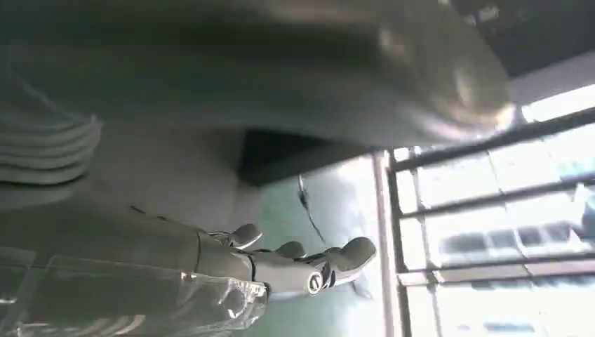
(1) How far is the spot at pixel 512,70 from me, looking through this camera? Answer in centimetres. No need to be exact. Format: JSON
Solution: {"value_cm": 19}
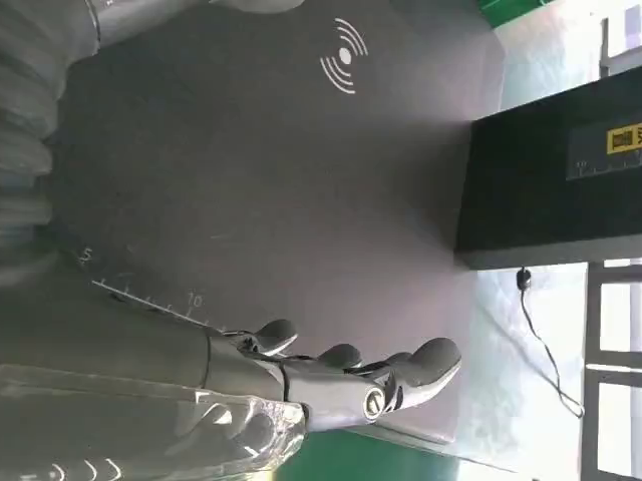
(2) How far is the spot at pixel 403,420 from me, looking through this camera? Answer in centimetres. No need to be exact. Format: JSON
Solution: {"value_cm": 29}
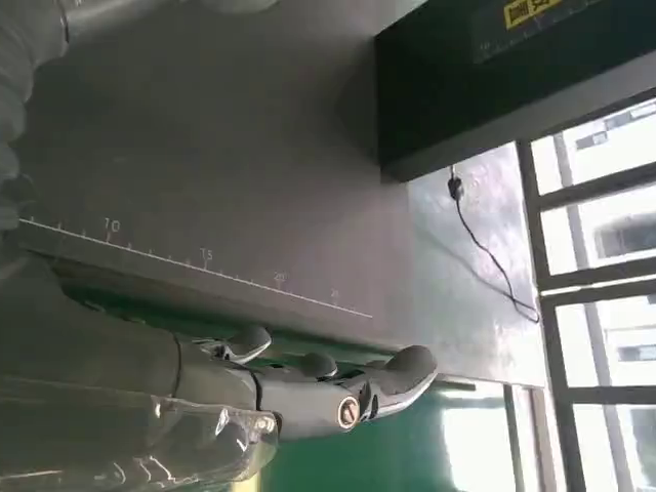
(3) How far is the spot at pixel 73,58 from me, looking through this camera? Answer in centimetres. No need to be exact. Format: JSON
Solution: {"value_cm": 18}
